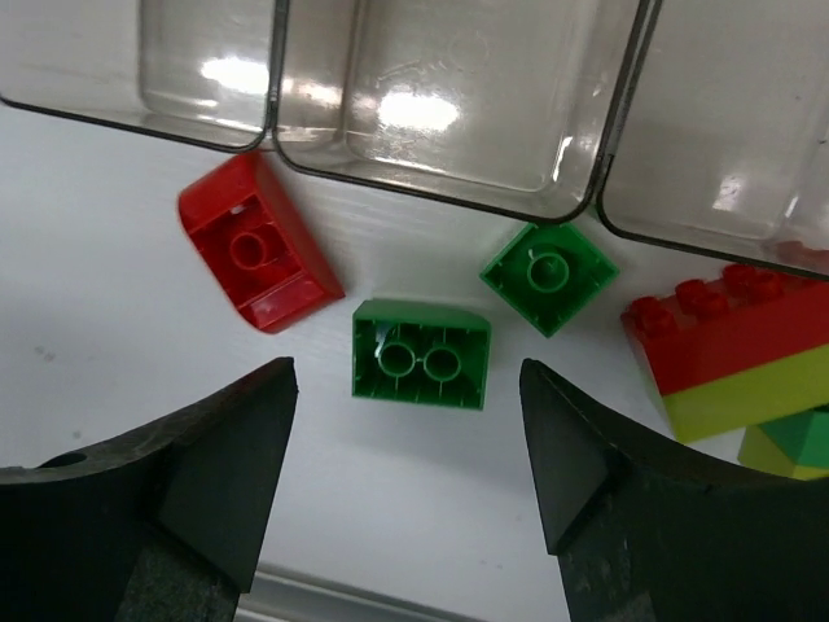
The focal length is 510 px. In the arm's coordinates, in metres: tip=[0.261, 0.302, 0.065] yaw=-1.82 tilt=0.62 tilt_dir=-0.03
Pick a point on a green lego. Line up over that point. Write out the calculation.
Green lego: pixel (421, 353)
Spot straight below the gripper: (422, 340)
Gap right in the image ≈ 0.000 m
Gap up in the image ≈ -0.005 m
Image right, in the arm's axes = (cos(yaw), sin(yaw)) = (cos(-1.82), sin(-1.82)) = (-0.247, -0.969)
Image up, in the arm's axes = (-sin(yaw), cos(yaw)) = (0.969, -0.247)
Move = gap right × image right + gap up × image up = 0.000 × (-0.247, -0.969) + (-0.005) × (0.969, -0.247) = (-0.005, 0.001) m
Target = tip + move = (0.261, 0.302) + (-0.005, 0.001) = (0.256, 0.303) m
Length of the move = √((-0.005)² + 0.001²) = 0.005 m
Lined up before moving (within 0.02 m)? 0.005 < 0.02, so yes
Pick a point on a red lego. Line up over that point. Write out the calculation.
Red lego: pixel (242, 223)
Spot straight below the gripper: (422, 340)
Gap right in the image ≈ -0.062 m
Gap up in the image ≈ 0.039 m
Image right, in the arm's axes = (cos(yaw), sin(yaw)) = (cos(-1.82), sin(-1.82)) = (-0.247, -0.969)
Image up, in the arm's axes = (-sin(yaw), cos(yaw)) = (0.969, -0.247)
Move = gap right × image right + gap up × image up = -0.062 × (-0.247, -0.969) + 0.039 × (0.969, -0.247) = (0.053, 0.050) m
Target = tip + move = (0.261, 0.302) + (0.053, 0.050) = (0.314, 0.352) m
Length of the move = √(0.053² + 0.050²) = 0.073 m
Lined up before moving (within 0.02 m)? 0.073 ≥ 0.02, so no
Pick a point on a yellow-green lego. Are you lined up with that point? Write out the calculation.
Yellow-green lego: pixel (784, 388)
Spot straight below the gripper: (422, 340)
Gap right in the image ≈ 0.114 m
Gap up in the image ≈ -0.007 m
Image right, in the arm's axes = (cos(yaw), sin(yaw)) = (cos(-1.82), sin(-1.82)) = (-0.247, -0.969)
Image up, in the arm's axes = (-sin(yaw), cos(yaw)) = (0.969, -0.247)
Move = gap right × image right + gap up × image up = 0.114 × (-0.247, -0.969) + (-0.007) × (0.969, -0.247) = (-0.035, -0.109) m
Target = tip + move = (0.261, 0.302) + (-0.035, -0.109) = (0.226, 0.193) m
Length of the move = √((-0.035)² + (-0.109)²) = 0.114 m
Lined up (within 0.02 m)? 0.114 ≥ 0.02, so no
